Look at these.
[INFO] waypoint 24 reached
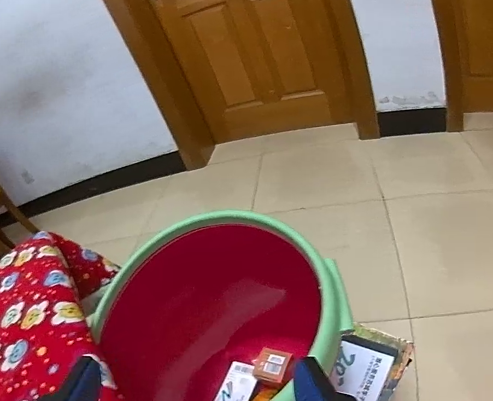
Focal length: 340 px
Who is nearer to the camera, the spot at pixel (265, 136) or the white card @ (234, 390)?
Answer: the white card @ (234, 390)
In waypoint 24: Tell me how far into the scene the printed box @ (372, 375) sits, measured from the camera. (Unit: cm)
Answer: ~39.8 cm
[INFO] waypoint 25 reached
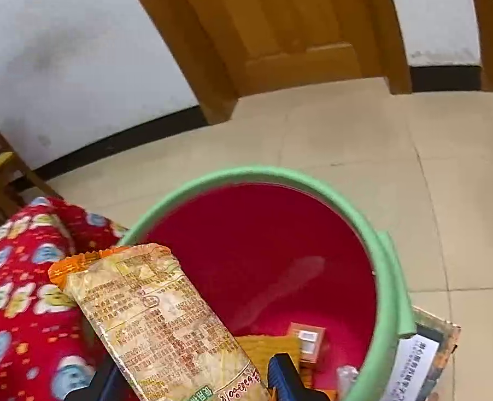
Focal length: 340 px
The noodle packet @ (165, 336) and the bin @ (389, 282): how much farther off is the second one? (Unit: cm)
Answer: ~7.4 cm
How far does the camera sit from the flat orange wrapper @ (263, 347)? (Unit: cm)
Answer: ~32.5 cm
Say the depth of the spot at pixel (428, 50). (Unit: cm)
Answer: ~116.3 cm
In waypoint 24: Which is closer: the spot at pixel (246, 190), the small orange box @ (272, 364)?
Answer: the small orange box @ (272, 364)
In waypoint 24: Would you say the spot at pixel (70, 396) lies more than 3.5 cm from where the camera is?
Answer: yes
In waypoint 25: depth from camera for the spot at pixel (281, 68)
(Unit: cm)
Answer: ~160.9 cm
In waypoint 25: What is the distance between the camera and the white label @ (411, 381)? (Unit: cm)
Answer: ~31.9 cm
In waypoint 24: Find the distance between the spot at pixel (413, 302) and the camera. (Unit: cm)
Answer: ~78.4 cm
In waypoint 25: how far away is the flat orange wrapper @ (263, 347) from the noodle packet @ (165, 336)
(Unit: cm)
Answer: ~25.4 cm
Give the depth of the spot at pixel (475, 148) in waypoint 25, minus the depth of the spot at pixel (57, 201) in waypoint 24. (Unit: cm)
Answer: -107.5 cm
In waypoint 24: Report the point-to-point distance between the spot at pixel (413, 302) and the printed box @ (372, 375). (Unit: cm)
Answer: ~46.8 cm
